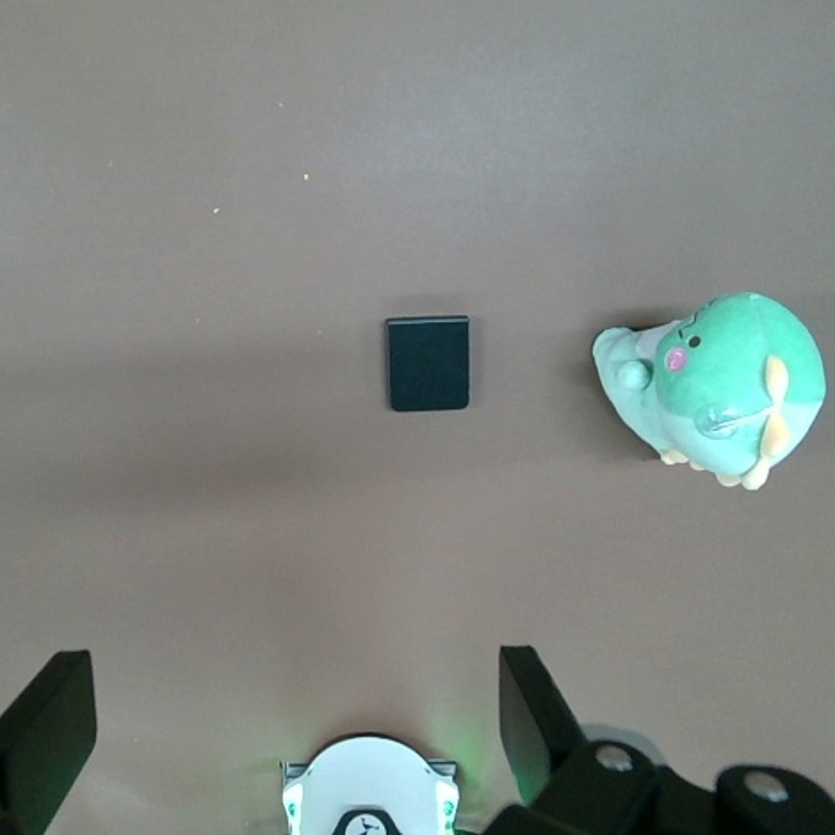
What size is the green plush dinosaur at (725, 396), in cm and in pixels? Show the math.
True size ≈ 16.0 cm
Opposite edges: (626, 425), (825, 368)
Apparent size = √((825 - 626)² + (425 - 368)²) = 207 px
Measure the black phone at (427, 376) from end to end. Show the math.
True size ≈ 8.3 cm
Opposite edges: (427, 317), (427, 410)
Apparent size = 410 - 317 = 93 px
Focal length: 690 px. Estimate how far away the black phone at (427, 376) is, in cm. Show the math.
Distance from the camera = focal length · true size / apparent size = 690 · 8.3 / 93 = 61.6 cm
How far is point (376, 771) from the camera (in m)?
0.691
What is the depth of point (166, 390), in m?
0.641
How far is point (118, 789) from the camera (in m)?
0.763
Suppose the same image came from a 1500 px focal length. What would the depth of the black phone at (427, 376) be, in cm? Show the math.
Distance from the camera = focal length · true size / apparent size = 1500 · 8.3 / 93 = 133.9 cm
